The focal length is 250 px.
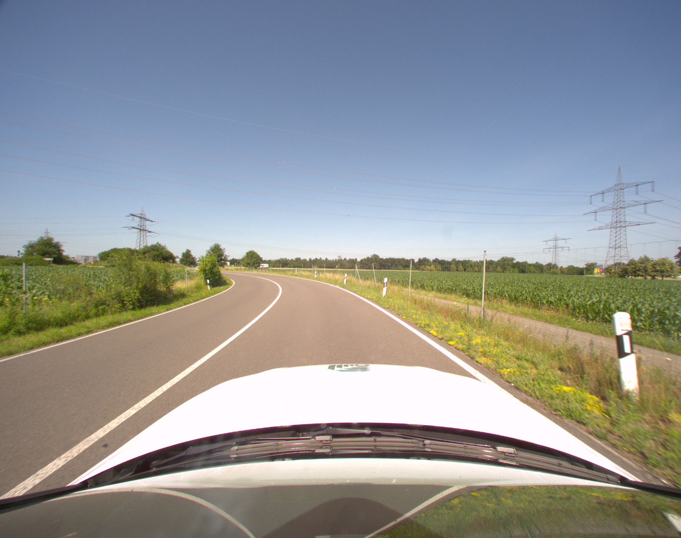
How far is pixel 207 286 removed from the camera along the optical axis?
1972 cm

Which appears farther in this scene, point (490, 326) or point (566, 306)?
point (566, 306)

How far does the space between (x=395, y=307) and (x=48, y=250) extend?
115347 millimetres

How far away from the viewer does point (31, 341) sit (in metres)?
6.04

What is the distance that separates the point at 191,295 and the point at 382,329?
14857 millimetres

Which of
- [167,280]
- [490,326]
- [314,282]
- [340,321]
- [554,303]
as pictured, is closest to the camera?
[490,326]

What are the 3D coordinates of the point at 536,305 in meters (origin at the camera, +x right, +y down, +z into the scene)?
(9.73, 1.92, 13.00)

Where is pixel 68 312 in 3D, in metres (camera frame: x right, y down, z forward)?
(-9.11, 1.45, 8.40)

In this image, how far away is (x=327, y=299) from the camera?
42.1 ft

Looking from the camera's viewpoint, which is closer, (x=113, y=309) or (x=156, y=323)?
(x=156, y=323)

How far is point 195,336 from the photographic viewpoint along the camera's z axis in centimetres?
626

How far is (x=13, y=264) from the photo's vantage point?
56661 mm

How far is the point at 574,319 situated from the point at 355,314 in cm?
928

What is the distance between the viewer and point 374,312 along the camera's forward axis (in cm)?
857

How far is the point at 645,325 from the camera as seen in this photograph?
27.7ft

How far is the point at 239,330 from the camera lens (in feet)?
21.7

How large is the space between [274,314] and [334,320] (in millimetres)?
2565

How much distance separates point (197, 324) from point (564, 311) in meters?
15.4

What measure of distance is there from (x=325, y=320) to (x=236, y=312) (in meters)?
4.01

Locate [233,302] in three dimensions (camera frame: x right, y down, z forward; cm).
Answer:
(-575, 176, 1310)

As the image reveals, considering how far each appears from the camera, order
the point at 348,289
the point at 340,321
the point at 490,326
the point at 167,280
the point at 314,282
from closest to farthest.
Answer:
1. the point at 490,326
2. the point at 340,321
3. the point at 167,280
4. the point at 348,289
5. the point at 314,282

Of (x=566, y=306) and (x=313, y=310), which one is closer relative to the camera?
(x=313, y=310)

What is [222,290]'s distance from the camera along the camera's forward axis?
20466mm
